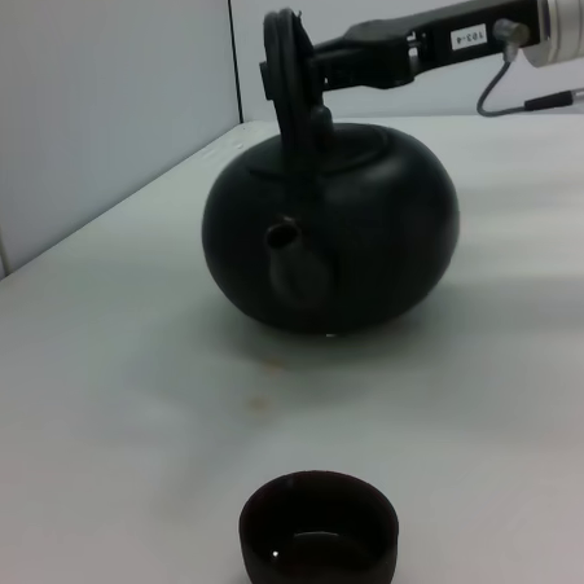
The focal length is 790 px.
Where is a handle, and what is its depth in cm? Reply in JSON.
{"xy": [294, 92], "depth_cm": 36.3}
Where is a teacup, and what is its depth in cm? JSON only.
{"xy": [320, 528], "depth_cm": 28.2}
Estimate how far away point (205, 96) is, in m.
0.793
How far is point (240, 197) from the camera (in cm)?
38.4
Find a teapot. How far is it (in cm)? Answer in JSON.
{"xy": [332, 227], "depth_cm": 36.2}
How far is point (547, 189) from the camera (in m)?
0.562
